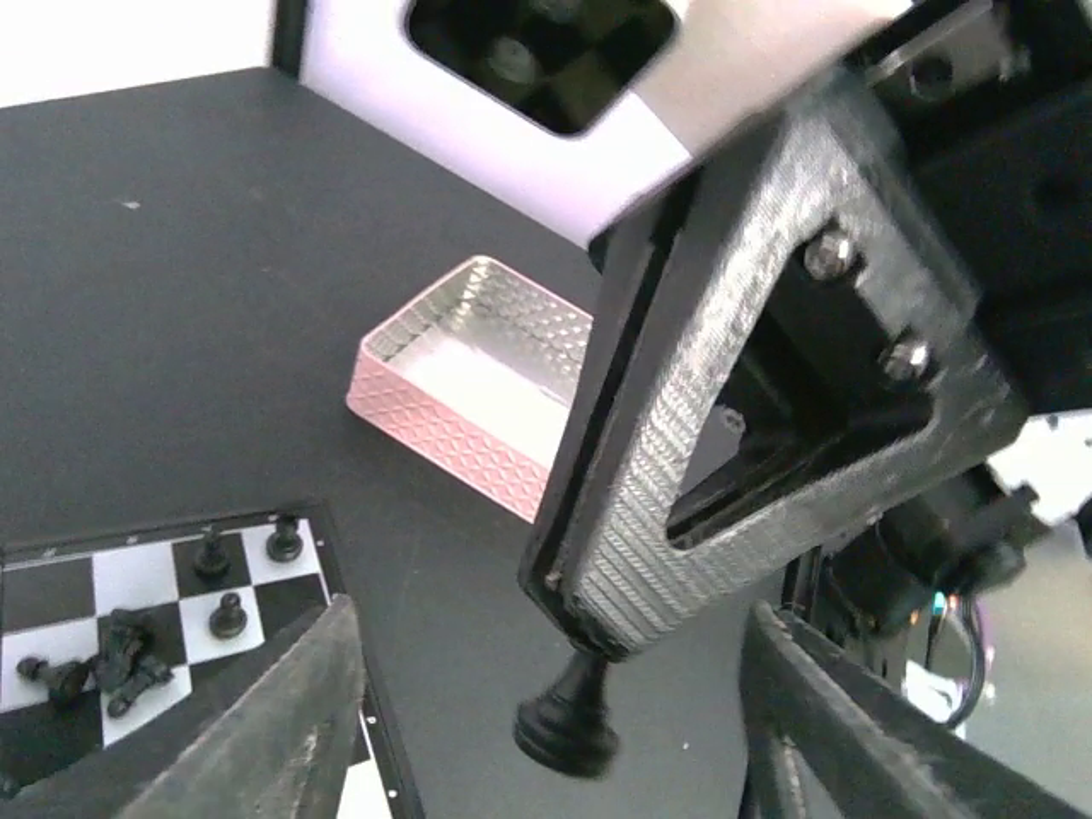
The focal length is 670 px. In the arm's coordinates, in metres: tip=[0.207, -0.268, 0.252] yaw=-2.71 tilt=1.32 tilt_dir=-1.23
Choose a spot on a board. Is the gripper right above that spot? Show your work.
Board: pixel (62, 587)
Going straight down, the gripper lands at: (552, 644)
Error right in the image ~ -0.147 m
Error up in the image ~ 0.113 m
Image right, in the arm's axes = (cos(yaw), sin(yaw)) = (cos(-2.71), sin(-2.71)) = (-0.908, -0.418)
Image up, in the arm's axes = (-sin(yaw), cos(yaw)) = (0.418, -0.908)
Move = error right * image right + error up * image up = -0.147 * (-0.908, -0.418) + 0.113 * (0.418, -0.908) = (0.181, -0.041) m
Target = tip + move = (0.207, -0.268) + (0.181, -0.041) = (0.388, -0.309) m
Length of the move = sqrt(0.181**2 + (-0.041)**2) = 0.186 m
Lined up (within 0.02 m)? 0.186 >= 0.02, so no
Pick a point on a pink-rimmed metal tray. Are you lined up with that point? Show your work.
Pink-rimmed metal tray: pixel (468, 374)
Going straight down, the gripper lands at: (552, 644)
Error right in the image ~ 0.013 m (as if seen from straight overhead; perspective puts the point's pixel left of the landing spot)
Error up in the image ~ 0.351 m
Image right, in the arm's axes = (cos(yaw), sin(yaw)) = (cos(-2.71), sin(-2.71)) = (-0.908, -0.418)
Image up, in the arm's axes = (-sin(yaw), cos(yaw)) = (0.418, -0.908)
Move = error right * image right + error up * image up = 0.013 * (-0.908, -0.418) + 0.351 * (0.418, -0.908) = (0.135, -0.324) m
Target = tip + move = (0.207, -0.268) + (0.135, -0.324) = (0.342, -0.592) m
Length of the move = sqrt(0.135**2 + (-0.324)**2) = 0.351 m
Lined up (within 0.02 m)? 0.351 >= 0.02, so no
